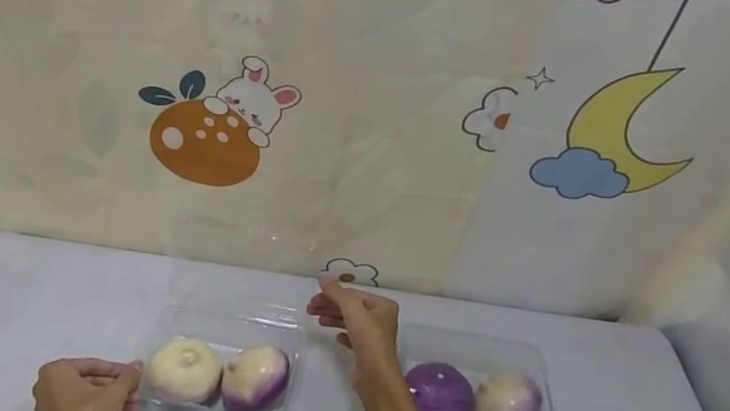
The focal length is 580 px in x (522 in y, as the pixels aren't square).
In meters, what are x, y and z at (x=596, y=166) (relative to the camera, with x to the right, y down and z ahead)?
(0.259, -0.050, 0.677)

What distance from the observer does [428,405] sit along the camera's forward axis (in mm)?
627

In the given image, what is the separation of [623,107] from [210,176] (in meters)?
0.469

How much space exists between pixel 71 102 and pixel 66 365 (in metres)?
0.311

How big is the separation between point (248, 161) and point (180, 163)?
8.6 cm

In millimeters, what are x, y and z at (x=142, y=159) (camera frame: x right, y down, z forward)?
(-270, -61, 686)

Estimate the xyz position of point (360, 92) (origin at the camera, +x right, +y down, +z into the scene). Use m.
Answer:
(-0.005, -0.133, 0.606)

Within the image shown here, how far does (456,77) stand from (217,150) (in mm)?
288

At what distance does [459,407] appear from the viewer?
2.099 feet

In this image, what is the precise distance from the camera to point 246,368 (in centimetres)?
62.0

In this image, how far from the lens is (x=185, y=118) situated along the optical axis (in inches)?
25.36

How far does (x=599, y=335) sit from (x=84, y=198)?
710mm

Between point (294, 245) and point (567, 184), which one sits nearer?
point (567, 184)

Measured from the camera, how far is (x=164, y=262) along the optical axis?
773 mm

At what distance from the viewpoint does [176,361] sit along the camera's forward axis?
0.618 m

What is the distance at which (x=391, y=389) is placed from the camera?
1.851ft

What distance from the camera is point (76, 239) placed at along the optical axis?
30.77 inches

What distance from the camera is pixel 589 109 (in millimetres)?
633

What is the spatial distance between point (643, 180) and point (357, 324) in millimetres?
378
